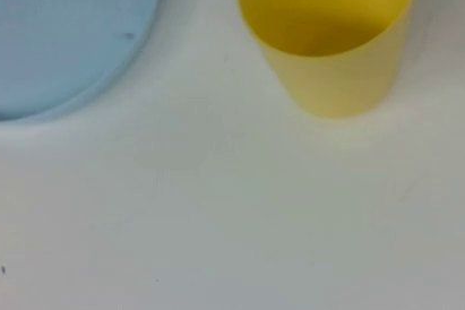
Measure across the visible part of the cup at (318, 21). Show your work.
True size: about 7.1 cm
Edge pixels: (244, 21), (407, 21)
Size in pixels = 407 - 244 = 163 px
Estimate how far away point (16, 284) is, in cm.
38.5
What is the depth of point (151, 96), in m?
0.395
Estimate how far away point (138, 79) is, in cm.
40.0
